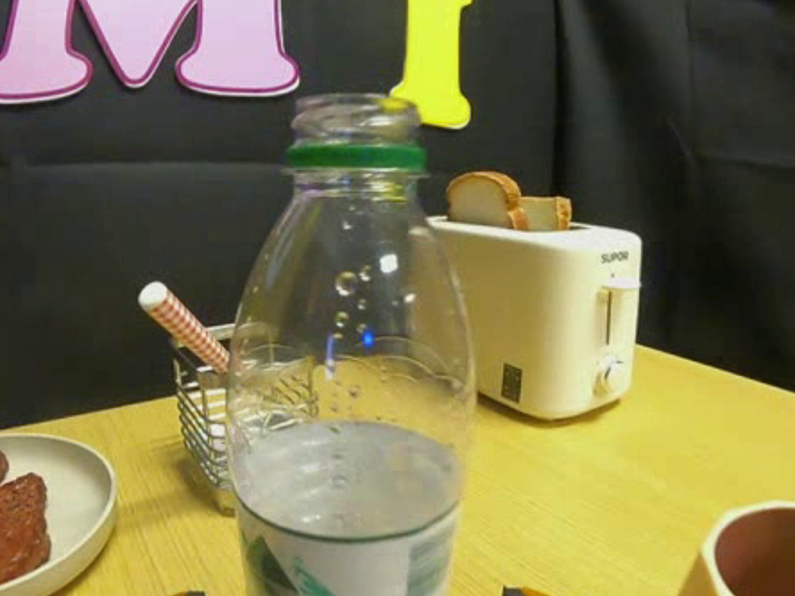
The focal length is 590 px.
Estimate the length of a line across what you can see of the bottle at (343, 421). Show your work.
Actual size ≈ 5.7 cm
Opposite edges: (226, 421), (471, 421)
Apparent size = 471 - 226 = 245 px
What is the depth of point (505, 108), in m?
0.860
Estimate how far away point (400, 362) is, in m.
0.124
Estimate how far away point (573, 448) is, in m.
0.402
